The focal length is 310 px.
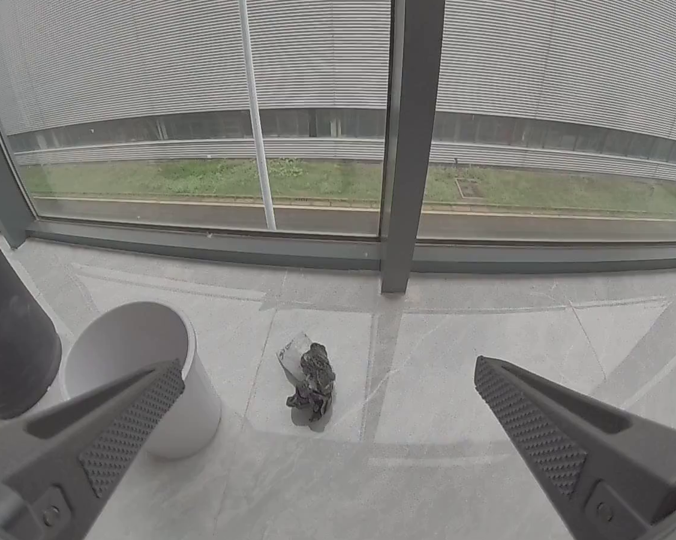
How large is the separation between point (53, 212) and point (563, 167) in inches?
69.78

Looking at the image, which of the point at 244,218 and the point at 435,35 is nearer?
the point at 435,35

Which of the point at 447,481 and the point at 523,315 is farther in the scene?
the point at 523,315

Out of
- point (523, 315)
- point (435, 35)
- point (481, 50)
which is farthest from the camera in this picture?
point (523, 315)

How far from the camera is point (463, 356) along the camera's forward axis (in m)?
0.676

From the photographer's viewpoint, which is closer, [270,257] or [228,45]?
[228,45]

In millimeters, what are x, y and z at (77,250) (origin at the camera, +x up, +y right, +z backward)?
(31, -929, -904)

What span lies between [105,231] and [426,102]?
3.539 feet

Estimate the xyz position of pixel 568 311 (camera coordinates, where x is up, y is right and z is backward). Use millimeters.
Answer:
(-131, 606, -726)

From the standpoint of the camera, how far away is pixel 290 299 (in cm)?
80.3

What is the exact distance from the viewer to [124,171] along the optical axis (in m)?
0.797

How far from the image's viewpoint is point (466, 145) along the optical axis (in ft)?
2.229

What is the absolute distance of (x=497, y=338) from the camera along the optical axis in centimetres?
69.6

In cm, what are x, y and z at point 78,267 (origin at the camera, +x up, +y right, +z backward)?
(-2.9, -85.6, -84.4)

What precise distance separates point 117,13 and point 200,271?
73.0 cm

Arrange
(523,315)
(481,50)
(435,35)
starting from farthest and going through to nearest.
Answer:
(523,315)
(481,50)
(435,35)

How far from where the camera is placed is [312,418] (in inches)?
22.59

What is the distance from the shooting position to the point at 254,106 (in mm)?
643

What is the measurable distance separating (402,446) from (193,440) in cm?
37.1

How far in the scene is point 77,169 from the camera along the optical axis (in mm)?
802

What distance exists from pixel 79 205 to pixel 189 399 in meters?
0.958

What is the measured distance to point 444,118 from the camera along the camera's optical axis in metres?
0.638

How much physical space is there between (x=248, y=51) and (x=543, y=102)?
0.695 metres
